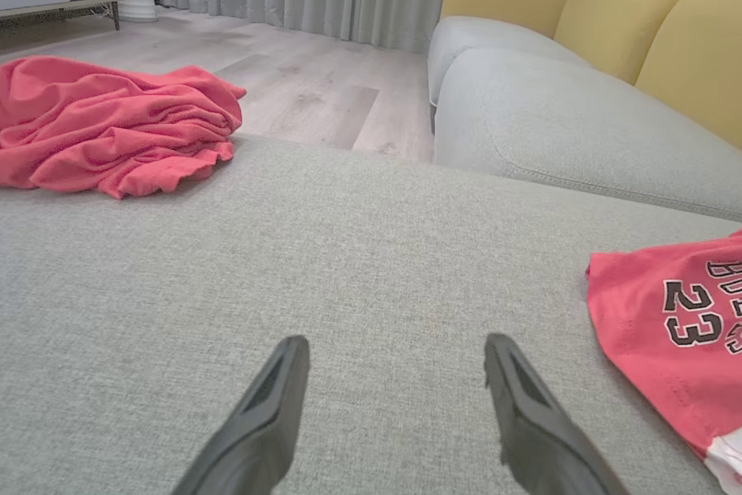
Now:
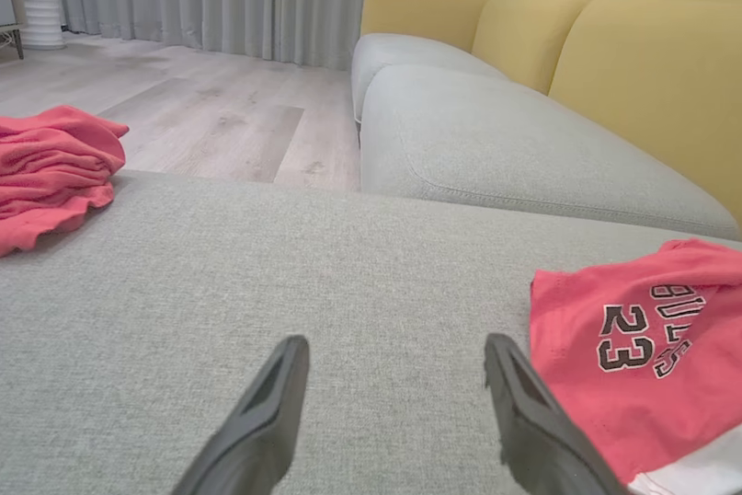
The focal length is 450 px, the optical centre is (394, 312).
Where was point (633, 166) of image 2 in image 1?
[727, 163]
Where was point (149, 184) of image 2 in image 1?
[261, 145]
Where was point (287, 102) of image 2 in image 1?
[362, 83]
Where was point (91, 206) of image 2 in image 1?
[219, 159]
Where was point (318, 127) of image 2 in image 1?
[392, 109]
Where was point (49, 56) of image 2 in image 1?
[142, 28]
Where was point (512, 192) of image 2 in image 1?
[598, 180]
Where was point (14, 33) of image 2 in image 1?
[112, 5]
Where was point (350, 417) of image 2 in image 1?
[463, 360]
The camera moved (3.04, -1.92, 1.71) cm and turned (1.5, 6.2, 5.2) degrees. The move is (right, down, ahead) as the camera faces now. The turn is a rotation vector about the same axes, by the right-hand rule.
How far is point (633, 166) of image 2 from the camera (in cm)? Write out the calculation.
Match in image 1: (727, 163)
Lens distortion: too large to triangulate
Depth by eye ~ 74.1 cm
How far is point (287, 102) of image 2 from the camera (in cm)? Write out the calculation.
Match in image 1: (362, 83)
Lens distortion: small
With the camera's turn undone = (362, 83) rotated by (-1.5, -6.2, -5.2) degrees = (293, 100)
Parallax in x = 293 - 287 = 6 px, too small to triangulate
Depth by eye ~ 222.8 cm
